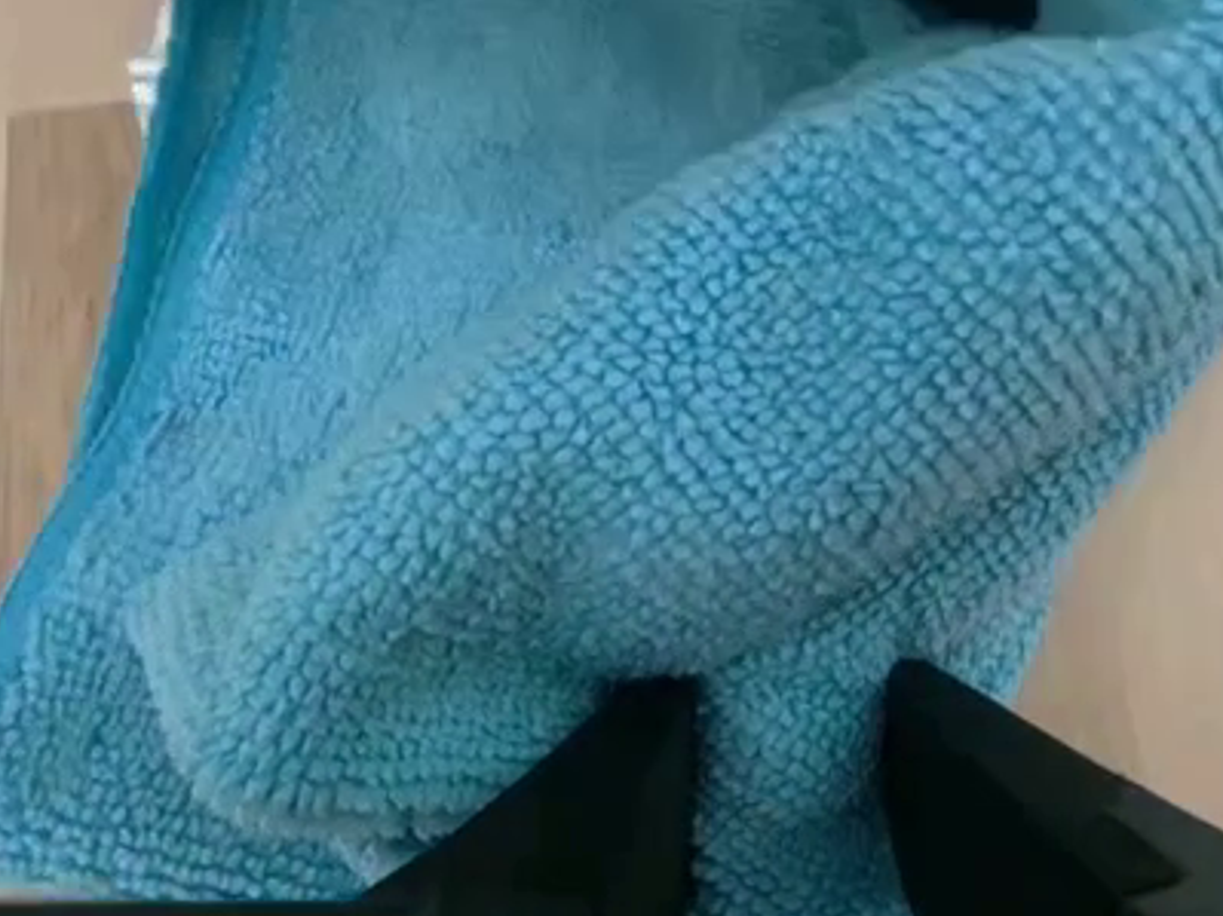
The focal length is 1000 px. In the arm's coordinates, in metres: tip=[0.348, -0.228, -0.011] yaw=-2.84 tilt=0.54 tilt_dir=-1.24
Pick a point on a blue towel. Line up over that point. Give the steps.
Blue towel: at (758, 660)
Where the gripper would land: (780, 704)
Error right in the image: about -0.003 m
Error up in the image: about 0.004 m
Image right, in the arm's axes = (cos(yaw), sin(yaw)) = (cos(-2.84), sin(-2.84)) = (-0.955, -0.297)
Image up, in the arm's axes = (-sin(yaw), cos(yaw)) = (0.297, -0.955)
Move = error right * image right + error up * image up = -0.003 * (-0.955, -0.297) + 0.004 * (0.297, -0.955) = (0.004, -0.003) m
New position = tip + move = (0.348, -0.228) + (0.004, -0.003) = (0.352, -0.231) m
Length of the move = sqrt(0.004^2 + (-0.003)^2) = 0.005 m
Lined up already (within 0.02 m)? 0.005 < 0.02, so yes
